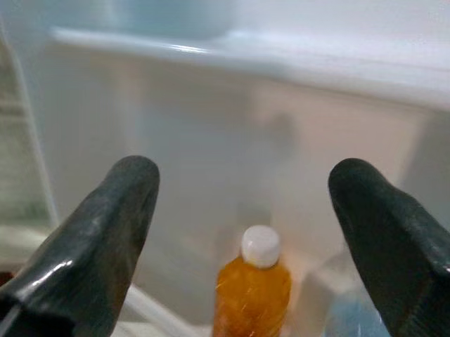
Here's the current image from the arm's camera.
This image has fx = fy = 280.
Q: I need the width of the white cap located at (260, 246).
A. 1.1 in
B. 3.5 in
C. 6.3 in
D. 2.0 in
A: A. 1.1 in
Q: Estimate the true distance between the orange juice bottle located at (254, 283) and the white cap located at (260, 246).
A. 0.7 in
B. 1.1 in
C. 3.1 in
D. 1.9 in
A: B. 1.1 in
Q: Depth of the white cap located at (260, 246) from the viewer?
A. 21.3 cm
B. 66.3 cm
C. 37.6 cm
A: A. 21.3 cm
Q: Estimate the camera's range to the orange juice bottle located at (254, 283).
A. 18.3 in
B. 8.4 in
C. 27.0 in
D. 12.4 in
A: B. 8.4 in
